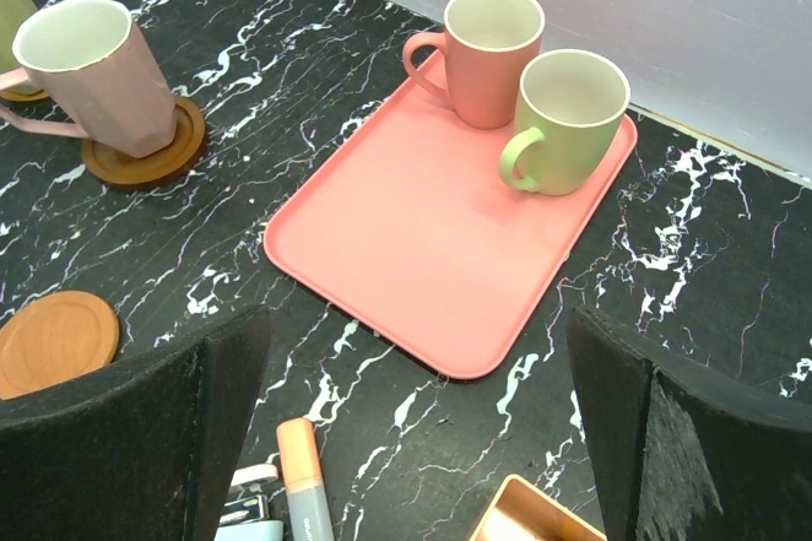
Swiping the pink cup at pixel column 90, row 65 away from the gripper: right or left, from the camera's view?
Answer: left
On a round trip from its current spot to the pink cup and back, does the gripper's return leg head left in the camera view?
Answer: no
